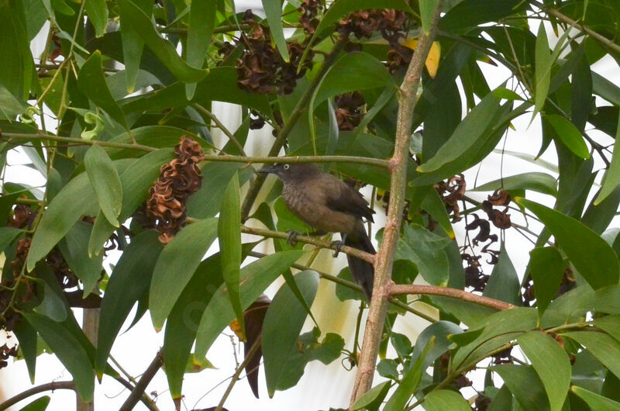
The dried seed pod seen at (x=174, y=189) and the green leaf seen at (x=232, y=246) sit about 0.09 meters from each other.
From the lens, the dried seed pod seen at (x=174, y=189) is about 1.28 meters away.
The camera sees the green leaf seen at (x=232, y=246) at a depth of 1.24 meters.
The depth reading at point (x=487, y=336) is 1.22 meters.
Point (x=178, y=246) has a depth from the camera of 1.31 meters.
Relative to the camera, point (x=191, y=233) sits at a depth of 1.32 meters.
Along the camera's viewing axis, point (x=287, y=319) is 1.45 meters out.
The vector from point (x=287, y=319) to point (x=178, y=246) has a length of 0.20 meters.
